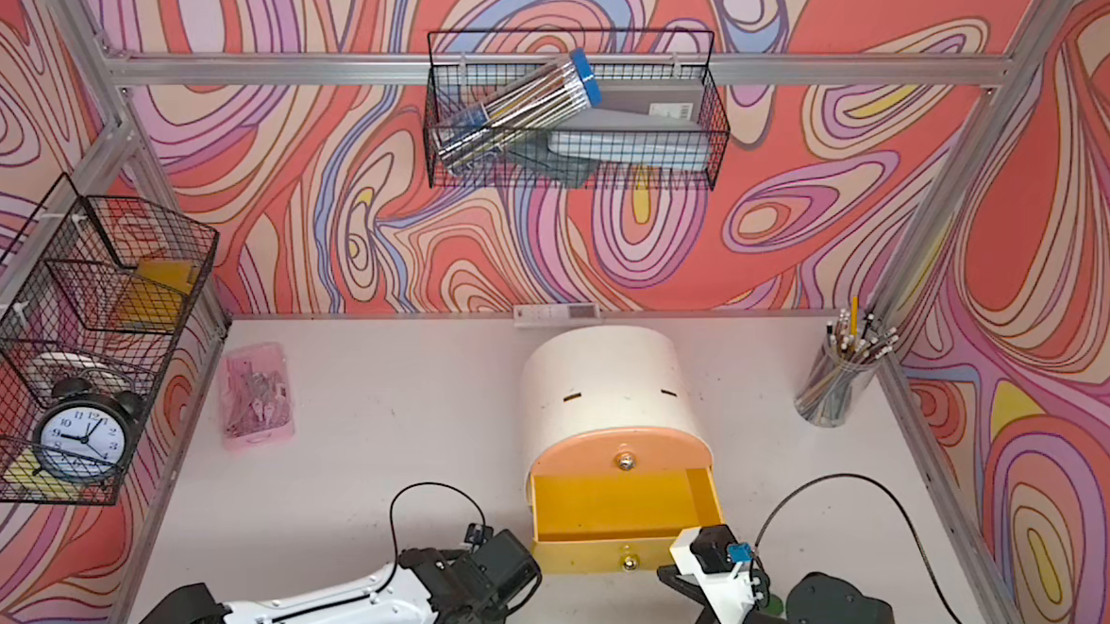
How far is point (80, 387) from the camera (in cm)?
70.0
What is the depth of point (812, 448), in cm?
107.3
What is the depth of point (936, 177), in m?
1.06
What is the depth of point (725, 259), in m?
1.18
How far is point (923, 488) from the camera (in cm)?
101.4
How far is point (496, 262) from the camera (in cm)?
118.5
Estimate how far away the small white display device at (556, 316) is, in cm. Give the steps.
Endpoints: (511, 318), (600, 314)
Physical size ≈ 15.6 cm
Apparent size = √((600 − 511)² + (318 − 314)²) = 89 px
Focal length ≈ 690 px
Distance = focal length × physical size / apparent size = 690 × 15.6 / 89 = 120.9 cm
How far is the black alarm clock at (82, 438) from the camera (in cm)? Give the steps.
Endpoints: (69, 484), (96, 393)
Physical size ≈ 9.1 cm
Apparent size = √((96 − 69)² + (484 − 393)²) = 95 px
Distance = focal length × physical size / apparent size = 690 × 9.1 / 95 = 66.1 cm
